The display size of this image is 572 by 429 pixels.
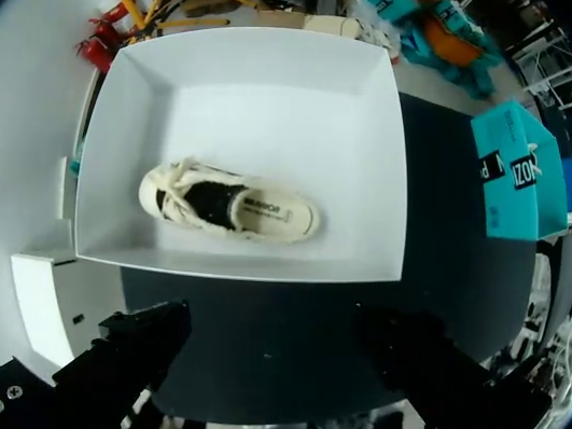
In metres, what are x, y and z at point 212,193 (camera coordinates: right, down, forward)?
(-0.091, -0.027, 0.273)

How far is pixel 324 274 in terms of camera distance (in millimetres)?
237

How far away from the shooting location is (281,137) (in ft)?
1.140

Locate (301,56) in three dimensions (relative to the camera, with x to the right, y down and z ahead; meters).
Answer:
(0.025, -0.225, 0.268)

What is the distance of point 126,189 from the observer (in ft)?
0.969

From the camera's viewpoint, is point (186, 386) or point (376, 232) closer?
point (376, 232)

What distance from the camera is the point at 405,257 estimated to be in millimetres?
361

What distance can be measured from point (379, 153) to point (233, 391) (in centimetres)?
47.2

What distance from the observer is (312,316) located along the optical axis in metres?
0.344

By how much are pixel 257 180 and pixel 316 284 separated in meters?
0.182

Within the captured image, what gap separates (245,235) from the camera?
270 mm

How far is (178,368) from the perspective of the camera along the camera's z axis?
0.320m

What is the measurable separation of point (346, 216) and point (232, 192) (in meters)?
0.183

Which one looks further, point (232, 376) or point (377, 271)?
point (232, 376)

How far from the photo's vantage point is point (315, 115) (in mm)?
354

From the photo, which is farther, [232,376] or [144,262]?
[232,376]

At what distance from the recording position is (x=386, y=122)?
25.4 cm

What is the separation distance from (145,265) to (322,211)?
0.256 metres

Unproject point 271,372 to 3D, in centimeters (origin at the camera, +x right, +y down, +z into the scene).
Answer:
(-2.0, 28.0, 33.4)

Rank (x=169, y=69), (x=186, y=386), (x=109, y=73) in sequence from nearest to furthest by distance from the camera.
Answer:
(x=109, y=73)
(x=169, y=69)
(x=186, y=386)

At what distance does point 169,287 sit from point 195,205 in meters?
0.160

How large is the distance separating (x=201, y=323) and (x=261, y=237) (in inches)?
7.51

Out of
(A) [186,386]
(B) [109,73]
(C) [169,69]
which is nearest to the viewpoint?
(B) [109,73]
